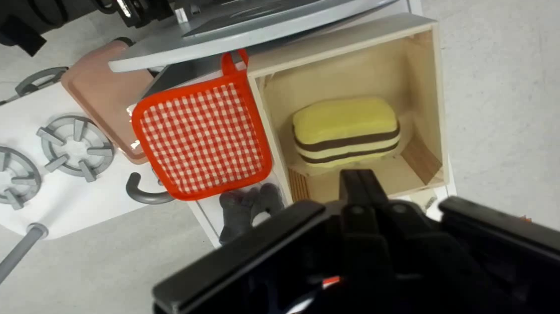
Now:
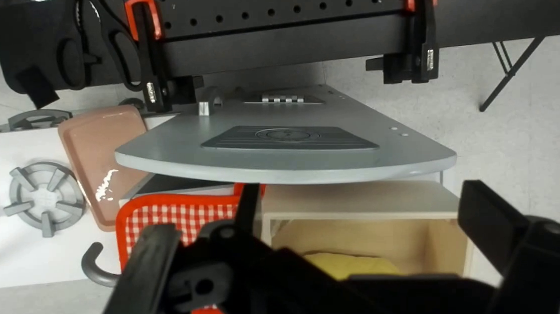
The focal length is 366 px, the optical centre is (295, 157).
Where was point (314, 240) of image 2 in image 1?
[305, 96]
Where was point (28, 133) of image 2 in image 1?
[37, 94]
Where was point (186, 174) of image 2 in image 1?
[173, 61]
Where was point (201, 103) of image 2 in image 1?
[177, 11]
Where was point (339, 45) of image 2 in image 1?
out of view
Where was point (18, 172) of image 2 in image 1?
[43, 131]
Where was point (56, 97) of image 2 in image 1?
[43, 41]
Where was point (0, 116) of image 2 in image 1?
[7, 91]
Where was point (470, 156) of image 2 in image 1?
[471, 7]
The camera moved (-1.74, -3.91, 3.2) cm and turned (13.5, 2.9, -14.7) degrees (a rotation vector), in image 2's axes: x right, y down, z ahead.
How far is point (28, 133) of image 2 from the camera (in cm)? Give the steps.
In image 1: (37, 94)
Lens distortion: small
Corrected for the turn = (37, 94) rotated by (-13.5, -2.9, 14.7) degrees = (32, 113)
Parallax in y = 113 − 133 = -20 px
Pixels from centre = 113 − 157 = -44 px
Depth = (focal length × move down − pixels from centre × move ahead) ÷ parallax = (366 × (-3.91) − (-44) × 3.2) ÷ (-20) = (-1431.06 − (-140.8)) ÷ (-20) = -1290.26 ÷ (-20) = 64.5 cm
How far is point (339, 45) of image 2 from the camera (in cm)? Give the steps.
In image 1: out of view, so can't triangulate
Depth ≈ 36.7 cm
